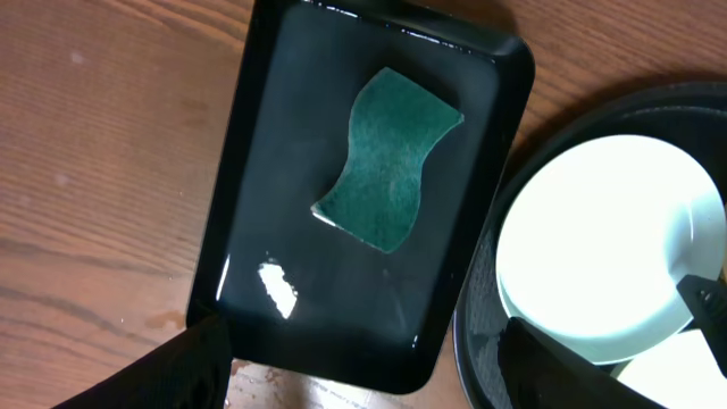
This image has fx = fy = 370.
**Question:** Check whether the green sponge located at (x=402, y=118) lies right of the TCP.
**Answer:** Yes

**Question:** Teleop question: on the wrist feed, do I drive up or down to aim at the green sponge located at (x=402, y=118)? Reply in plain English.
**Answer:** In image space, the end effector points at the green sponge located at (x=402, y=118) after moving up.

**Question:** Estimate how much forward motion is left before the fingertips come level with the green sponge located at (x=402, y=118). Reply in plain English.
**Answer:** To be level with the green sponge located at (x=402, y=118), the gripper must still advance 184 mm.

